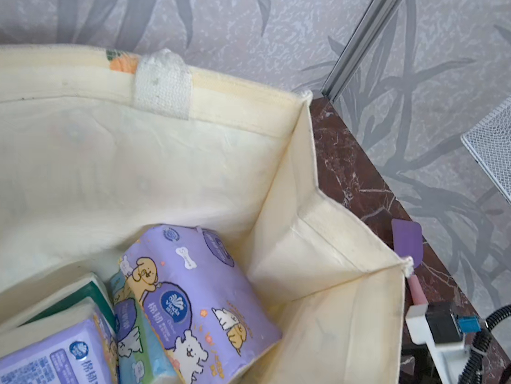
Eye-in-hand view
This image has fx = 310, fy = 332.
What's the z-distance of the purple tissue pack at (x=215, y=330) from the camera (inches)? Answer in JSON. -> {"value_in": 9.5}
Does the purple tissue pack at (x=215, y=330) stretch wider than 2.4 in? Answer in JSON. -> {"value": true}
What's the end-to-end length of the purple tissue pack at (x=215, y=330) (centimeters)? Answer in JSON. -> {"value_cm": 13.6}
